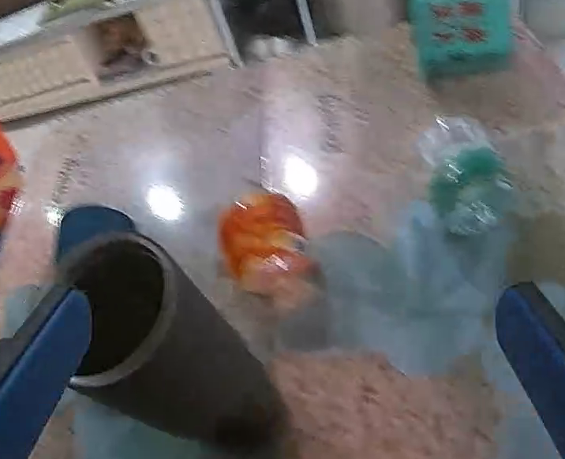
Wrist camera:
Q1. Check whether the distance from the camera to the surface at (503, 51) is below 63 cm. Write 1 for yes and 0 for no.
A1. 1

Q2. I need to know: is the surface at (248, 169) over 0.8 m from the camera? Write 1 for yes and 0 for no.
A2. 0

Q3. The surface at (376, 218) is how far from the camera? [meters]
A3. 0.397 m

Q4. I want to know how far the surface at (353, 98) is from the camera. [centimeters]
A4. 48.4 cm

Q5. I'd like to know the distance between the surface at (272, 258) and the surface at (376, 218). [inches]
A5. 4.2 in

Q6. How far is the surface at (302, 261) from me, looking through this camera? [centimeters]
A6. 35.6 cm

